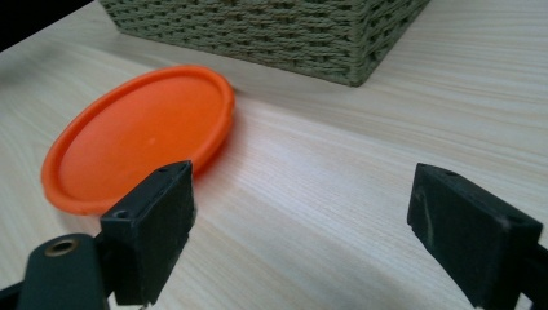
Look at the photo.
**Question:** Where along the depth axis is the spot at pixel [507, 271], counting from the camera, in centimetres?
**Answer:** 6.2 cm.

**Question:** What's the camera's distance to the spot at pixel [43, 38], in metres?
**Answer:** 0.488 m.

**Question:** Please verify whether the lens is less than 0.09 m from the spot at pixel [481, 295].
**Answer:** Yes.

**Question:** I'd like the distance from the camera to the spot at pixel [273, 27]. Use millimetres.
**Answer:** 221 mm.

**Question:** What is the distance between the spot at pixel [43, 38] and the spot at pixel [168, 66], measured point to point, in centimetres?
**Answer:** 35.7 cm.

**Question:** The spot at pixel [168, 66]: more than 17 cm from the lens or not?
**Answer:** Yes.

